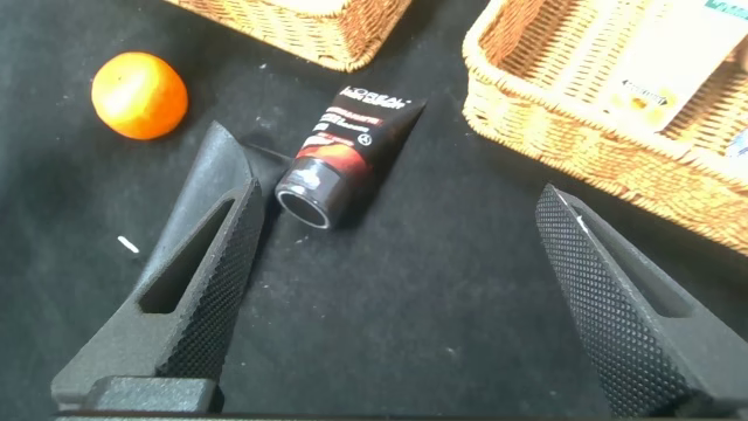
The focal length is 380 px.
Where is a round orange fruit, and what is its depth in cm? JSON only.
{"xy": [138, 89], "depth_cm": 31.7}
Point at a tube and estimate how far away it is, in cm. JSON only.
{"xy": [362, 129], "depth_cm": 27.7}
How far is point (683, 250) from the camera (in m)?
0.227
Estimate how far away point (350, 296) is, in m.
0.266
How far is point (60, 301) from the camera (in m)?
0.318
